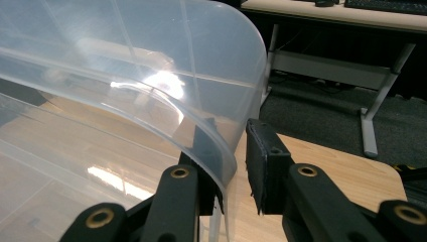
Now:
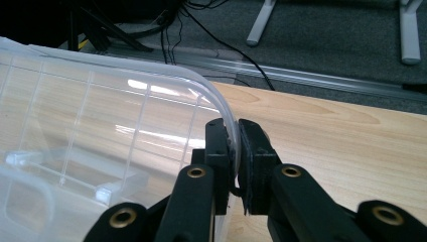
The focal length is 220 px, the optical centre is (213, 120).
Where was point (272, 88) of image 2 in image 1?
hidden
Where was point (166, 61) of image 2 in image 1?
hidden
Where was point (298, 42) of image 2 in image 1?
[284, 126]
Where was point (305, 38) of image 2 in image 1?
[290, 124]
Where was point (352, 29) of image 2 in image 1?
[327, 124]
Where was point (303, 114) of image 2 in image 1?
[292, 147]
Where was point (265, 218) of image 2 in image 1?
hidden
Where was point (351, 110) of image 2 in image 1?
[320, 149]
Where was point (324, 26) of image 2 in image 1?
[305, 118]
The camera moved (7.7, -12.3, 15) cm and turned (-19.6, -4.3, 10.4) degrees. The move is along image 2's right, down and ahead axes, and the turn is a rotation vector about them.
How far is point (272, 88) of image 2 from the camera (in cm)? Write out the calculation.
In image 1: hidden, so can't triangulate
Depth: about 111.8 cm
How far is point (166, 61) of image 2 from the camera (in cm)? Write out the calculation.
In image 1: hidden, so can't triangulate
Depth: about 133.7 cm
